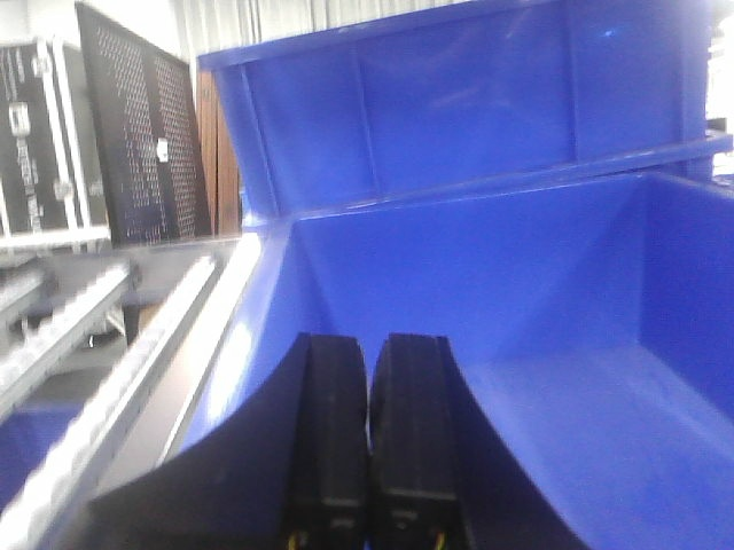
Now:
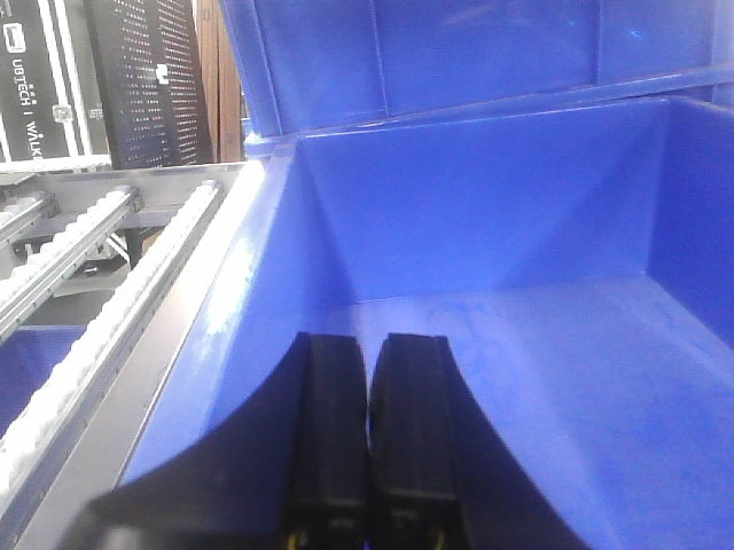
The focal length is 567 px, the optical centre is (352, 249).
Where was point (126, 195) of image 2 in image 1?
[125, 273]
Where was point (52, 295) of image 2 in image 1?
[48, 377]
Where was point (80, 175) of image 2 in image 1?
[80, 255]
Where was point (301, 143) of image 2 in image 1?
[296, 225]
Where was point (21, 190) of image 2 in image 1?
[21, 272]
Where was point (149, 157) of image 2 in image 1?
[148, 231]
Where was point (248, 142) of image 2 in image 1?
[245, 223]
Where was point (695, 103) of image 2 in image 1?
[671, 179]
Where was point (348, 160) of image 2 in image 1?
[341, 239]
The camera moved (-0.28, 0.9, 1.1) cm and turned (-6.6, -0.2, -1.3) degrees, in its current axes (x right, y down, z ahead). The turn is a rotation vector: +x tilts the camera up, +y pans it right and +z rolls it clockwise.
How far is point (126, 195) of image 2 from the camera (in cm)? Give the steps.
In image 1: (125, 273)
Lens distortion: small
Without the rotation = (125, 273) rotated by (6.6, 0.2, 1.3) degrees = (127, 202)
Shift in y = 202 - 195 = 7 px, too small to triangulate
Depth ≈ 99.1 cm
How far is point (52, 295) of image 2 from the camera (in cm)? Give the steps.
In image 1: (48, 377)
Lens distortion: small
Without the rotation = (48, 377) rotated by (6.6, 0.2, 1.3) degrees = (54, 303)
Shift in y = 303 - 295 = 8 px, too small to triangulate
Depth ≈ 80.8 cm
